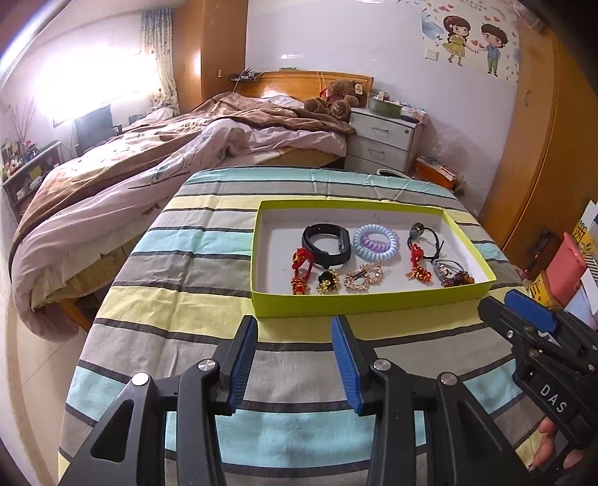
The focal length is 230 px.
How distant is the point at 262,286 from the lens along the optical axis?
220 mm

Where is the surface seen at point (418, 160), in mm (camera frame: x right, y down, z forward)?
(795, -661, 1245)

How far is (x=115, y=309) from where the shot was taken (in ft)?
0.583

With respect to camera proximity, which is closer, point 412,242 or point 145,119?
point 412,242

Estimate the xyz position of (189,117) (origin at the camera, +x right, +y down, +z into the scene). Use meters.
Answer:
(-0.940, -1.266, 1.560)

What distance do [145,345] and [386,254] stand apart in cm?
26.3

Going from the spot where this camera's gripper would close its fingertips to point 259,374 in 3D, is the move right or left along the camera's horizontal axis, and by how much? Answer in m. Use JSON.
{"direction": "left", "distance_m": 0.028}

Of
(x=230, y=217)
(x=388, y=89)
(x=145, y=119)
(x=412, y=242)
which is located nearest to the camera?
(x=412, y=242)

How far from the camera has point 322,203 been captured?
11.40 inches

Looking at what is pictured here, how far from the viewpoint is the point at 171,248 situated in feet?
0.818

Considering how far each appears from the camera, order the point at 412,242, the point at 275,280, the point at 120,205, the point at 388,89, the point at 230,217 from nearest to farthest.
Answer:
the point at 275,280
the point at 412,242
the point at 230,217
the point at 120,205
the point at 388,89

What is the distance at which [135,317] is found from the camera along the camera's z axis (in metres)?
0.175

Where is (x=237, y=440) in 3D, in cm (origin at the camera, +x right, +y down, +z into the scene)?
(-4.1, 12.2, 11.8)

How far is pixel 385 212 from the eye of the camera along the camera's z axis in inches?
11.95

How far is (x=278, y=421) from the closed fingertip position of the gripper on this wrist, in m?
0.078

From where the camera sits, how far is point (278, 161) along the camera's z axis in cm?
93.4

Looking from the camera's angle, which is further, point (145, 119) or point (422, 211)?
point (145, 119)

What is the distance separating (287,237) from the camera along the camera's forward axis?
27.8cm

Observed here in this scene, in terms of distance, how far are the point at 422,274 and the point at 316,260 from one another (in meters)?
0.123

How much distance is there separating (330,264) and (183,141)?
0.935 m

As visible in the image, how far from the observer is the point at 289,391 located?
15.1 cm

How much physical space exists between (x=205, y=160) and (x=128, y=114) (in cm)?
234.9

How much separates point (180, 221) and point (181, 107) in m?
2.640

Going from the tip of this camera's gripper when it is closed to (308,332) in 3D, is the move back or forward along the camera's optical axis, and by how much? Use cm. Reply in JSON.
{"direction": "forward", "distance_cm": 5.8}

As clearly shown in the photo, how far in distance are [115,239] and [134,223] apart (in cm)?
7.3

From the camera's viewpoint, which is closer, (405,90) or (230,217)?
(230,217)

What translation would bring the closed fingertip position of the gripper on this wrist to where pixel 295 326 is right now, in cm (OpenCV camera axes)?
(-0.1, 2.0, 6.2)
